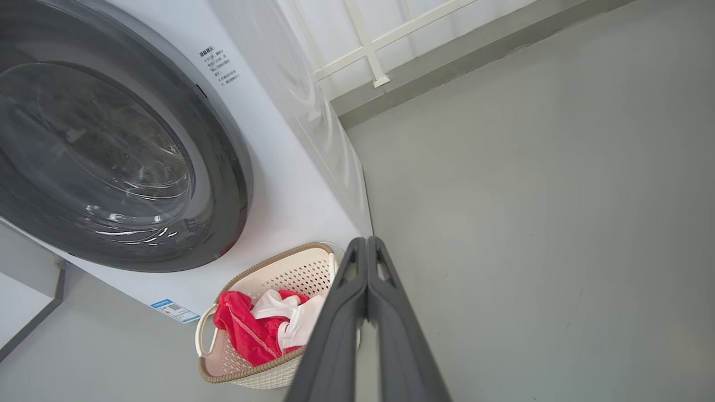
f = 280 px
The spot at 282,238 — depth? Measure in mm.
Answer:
594
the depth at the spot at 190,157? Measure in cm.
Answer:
41.9
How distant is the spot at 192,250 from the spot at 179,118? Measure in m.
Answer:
0.272
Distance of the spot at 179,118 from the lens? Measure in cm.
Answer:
37.0
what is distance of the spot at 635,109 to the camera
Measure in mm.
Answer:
645
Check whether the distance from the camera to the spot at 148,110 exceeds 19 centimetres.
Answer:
Yes.
